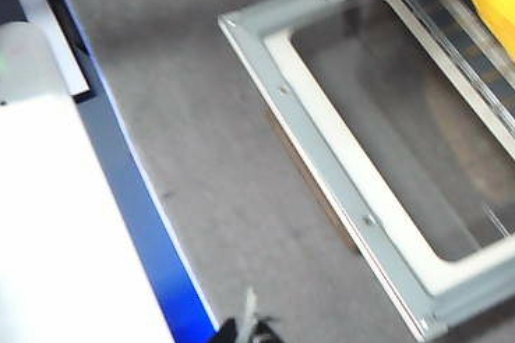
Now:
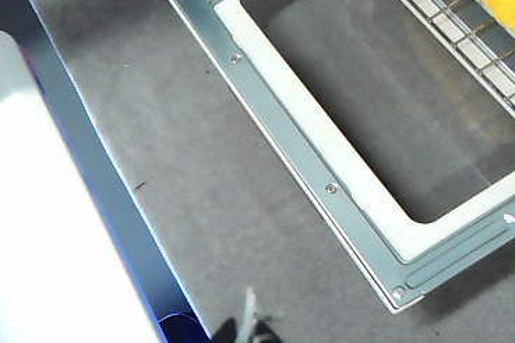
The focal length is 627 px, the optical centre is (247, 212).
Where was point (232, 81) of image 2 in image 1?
[278, 109]
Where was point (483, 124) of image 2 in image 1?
[495, 183]
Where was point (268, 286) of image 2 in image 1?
[290, 305]
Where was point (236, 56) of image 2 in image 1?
[283, 87]
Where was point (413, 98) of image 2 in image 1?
[433, 151]
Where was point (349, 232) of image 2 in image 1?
[383, 262]
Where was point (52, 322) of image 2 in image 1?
[69, 317]
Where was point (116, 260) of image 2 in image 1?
[140, 263]
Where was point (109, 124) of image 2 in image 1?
[141, 132]
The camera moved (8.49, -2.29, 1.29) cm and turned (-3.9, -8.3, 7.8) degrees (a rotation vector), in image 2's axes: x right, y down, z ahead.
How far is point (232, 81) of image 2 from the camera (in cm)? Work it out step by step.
Same point in image 1: (278, 109)
Lens distortion: small
Corrected for the turn = (278, 109) rotated by (3.9, 8.3, -7.8) degrees = (353, 53)
Disparity in x = 353 - 232 = 121 px
Pixels from centre = 353 - 247 = 106 px
Depth = (focal length * move right - pixels from centre * move ahead) / disparity = (627 * 8.49 - 106 * 1.29) / 121 = (5323.23 - 136.74) / 121 = 5186.49 / 121 = 42.9 cm
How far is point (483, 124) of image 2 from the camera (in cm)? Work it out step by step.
Same point in image 1: (495, 183)
Lens distortion: small
Corrected for the turn = (495, 183) rotated by (3.9, 8.3, -7.8) degrees = (599, 94)
Disparity in x = 599 - 483 = 116 px
Pixels from centre = 599 - 247 = 352 px
Depth = (focal length * move right - pixels from centre * move ahead) / disparity = (627 * 8.49 - 352 * 1.29) / 116 = (5323.23 - 454.08) / 116 = 4869.15 / 116 = 42.0 cm
